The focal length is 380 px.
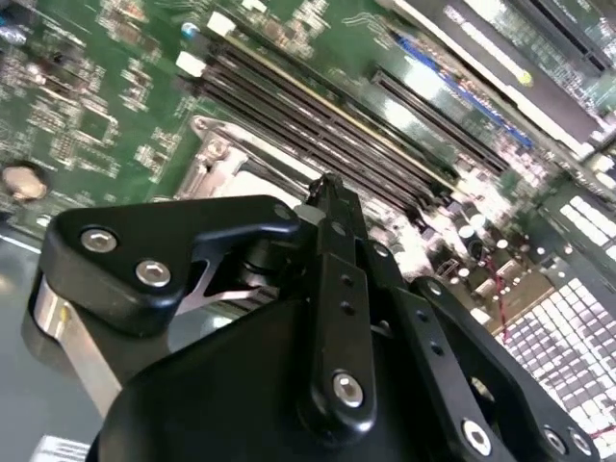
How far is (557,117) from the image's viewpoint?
125 mm

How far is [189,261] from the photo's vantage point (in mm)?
82

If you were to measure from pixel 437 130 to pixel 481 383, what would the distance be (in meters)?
0.132

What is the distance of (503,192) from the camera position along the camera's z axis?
22.3cm

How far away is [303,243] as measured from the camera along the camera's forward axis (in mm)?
117

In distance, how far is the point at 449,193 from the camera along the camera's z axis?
0.205 meters

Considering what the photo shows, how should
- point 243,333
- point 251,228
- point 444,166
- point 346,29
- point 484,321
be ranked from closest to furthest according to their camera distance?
1. point 243,333
2. point 251,228
3. point 346,29
4. point 444,166
5. point 484,321

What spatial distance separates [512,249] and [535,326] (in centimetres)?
4.8

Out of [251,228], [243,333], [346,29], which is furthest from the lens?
[346,29]

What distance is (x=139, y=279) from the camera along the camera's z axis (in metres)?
0.072

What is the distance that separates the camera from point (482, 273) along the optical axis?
246 millimetres

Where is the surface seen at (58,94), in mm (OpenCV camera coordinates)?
(-121, -65, 184)

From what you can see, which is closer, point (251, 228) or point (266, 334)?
point (266, 334)

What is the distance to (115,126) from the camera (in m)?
0.194

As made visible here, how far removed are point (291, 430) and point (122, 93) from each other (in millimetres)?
181

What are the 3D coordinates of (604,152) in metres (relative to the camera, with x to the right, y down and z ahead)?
(0.163, -0.041, 0.206)

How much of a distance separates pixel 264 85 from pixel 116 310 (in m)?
0.140

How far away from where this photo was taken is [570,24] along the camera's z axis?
0.564 ft

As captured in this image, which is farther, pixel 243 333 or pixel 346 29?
pixel 346 29

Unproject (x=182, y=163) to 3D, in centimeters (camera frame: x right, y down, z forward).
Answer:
(-6.7, -3.5, 20.6)

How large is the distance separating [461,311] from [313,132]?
0.388ft

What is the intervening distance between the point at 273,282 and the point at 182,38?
127 millimetres
